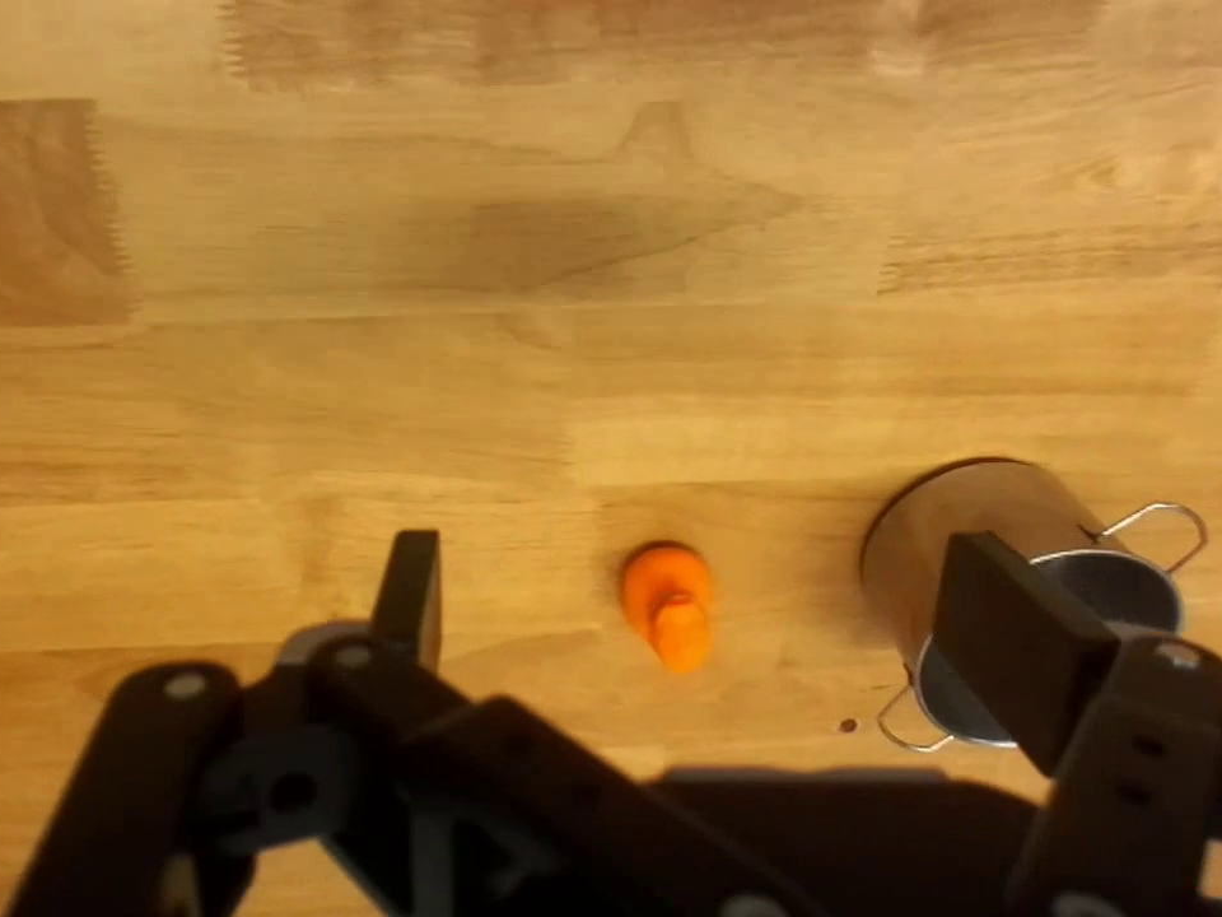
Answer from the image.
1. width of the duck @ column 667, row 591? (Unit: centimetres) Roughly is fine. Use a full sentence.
Edge to edge, the duck @ column 667, row 591 spans 4 cm.
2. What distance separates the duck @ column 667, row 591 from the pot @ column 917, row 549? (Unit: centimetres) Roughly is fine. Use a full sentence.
The duck @ column 667, row 591 and the pot @ column 917, row 549 are 9 cm apart.
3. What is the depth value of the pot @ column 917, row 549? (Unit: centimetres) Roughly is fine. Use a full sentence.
Measured from the camera, the pot @ column 917, row 549 is 35 cm away.
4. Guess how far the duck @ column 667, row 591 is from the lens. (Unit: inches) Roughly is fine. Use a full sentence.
The camera is separated from the duck @ column 667, row 591 by 15 in.
